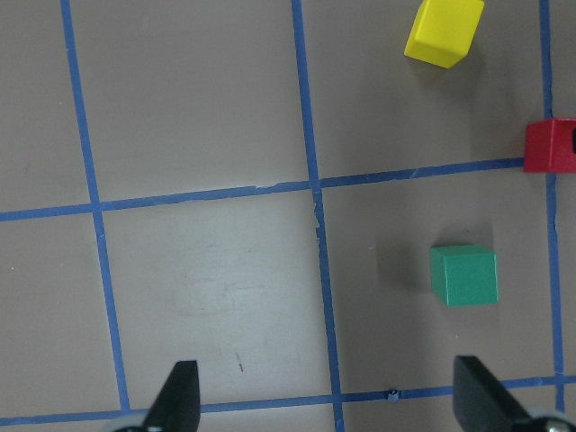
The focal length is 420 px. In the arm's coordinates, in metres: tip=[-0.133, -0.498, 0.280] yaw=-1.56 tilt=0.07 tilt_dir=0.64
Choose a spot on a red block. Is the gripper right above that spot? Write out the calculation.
Red block: pixel (551, 139)
Spot straight below the gripper: (315, 255)
Offset right in the image ≈ 0.216 m
Offset up in the image ≈ 0.112 m
Image right, in the arm's axes = (cos(yaw), sin(yaw)) = (cos(-1.56), sin(-1.56)) = (0.011, -1.000)
Image up, in the arm's axes = (-sin(yaw), cos(yaw)) = (1.000, 0.011)
Move = offset right × image right + offset up × image up = 0.216 × (0.011, -1.000) + 0.112 × (1.000, 0.011) = (0.114, -0.215) m
Target = tip + move = (-0.133, -0.498) + (0.114, -0.215) = (-0.019, -0.713) m
Distance to move = √(0.114² + (-0.215)²) = 0.243 m
Lined up (within 0.02 m)? 0.243 ≥ 0.02, so no
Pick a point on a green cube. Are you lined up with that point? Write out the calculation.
Green cube: pixel (464, 274)
Spot straight below the gripper: (315, 255)
Offset right in the image ≈ 0.141 m
Offset up in the image ≈ -0.013 m
Image right, in the arm's axes = (cos(yaw), sin(yaw)) = (cos(-1.56), sin(-1.56)) = (0.011, -1.000)
Image up, in the arm's axes = (-sin(yaw), cos(yaw)) = (1.000, 0.011)
Move = offset right × image right + offset up × image up = 0.141 × (0.011, -1.000) + (-0.013) × (1.000, 0.011) = (-0.011, -0.141) m
Target = tip + move = (-0.133, -0.498) + (-0.011, -0.141) = (-0.144, -0.639) m
Distance to move = √((-0.011)² + (-0.141)²) = 0.141 m
Lined up (within 0.02 m)? 0.141 ≥ 0.02, so no
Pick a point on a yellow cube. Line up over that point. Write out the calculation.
Yellow cube: pixel (445, 26)
Spot straight below the gripper: (315, 255)
Offset right in the image ≈ 0.119 m
Offset up in the image ≈ 0.214 m
Image right, in the arm's axes = (cos(yaw), sin(yaw)) = (cos(-1.56), sin(-1.56)) = (0.011, -1.000)
Image up, in the arm's axes = (-sin(yaw), cos(yaw)) = (1.000, 0.011)
Move = offset right × image right + offset up × image up = 0.119 × (0.011, -1.000) + 0.214 × (1.000, 0.011) = (0.215, -0.117) m
Target = tip + move = (-0.133, -0.498) + (0.215, -0.117) = (0.082, -0.615) m
Distance to move = √(0.215² + (-0.117)²) = 0.245 m
Lined up to begin with (within 0.02 m)? 0.245 ≥ 0.02, so no
